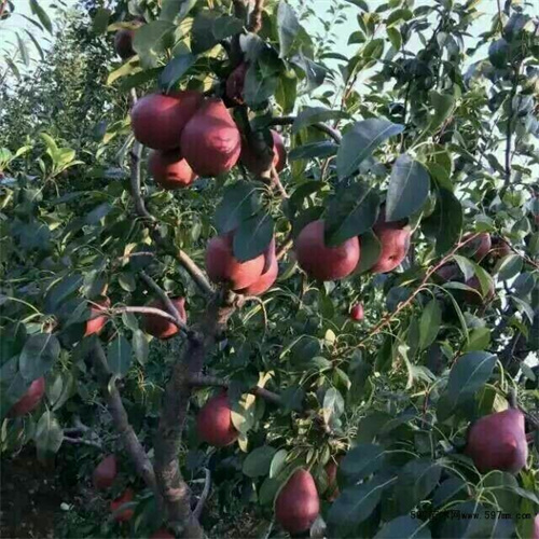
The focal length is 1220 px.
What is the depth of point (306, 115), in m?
1.407
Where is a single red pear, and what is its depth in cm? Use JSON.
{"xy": [211, 139], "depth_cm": 143.6}
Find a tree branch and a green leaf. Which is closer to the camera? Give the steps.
Tree branch: pixel (180, 413), depth ≈ 183.5 cm
Green leaf: pixel (356, 505), depth ≈ 134.0 cm
Compare the depths: 134.0 < 183.5
Closer to the camera: green leaf
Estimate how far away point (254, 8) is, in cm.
147.3
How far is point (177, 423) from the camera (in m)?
1.845
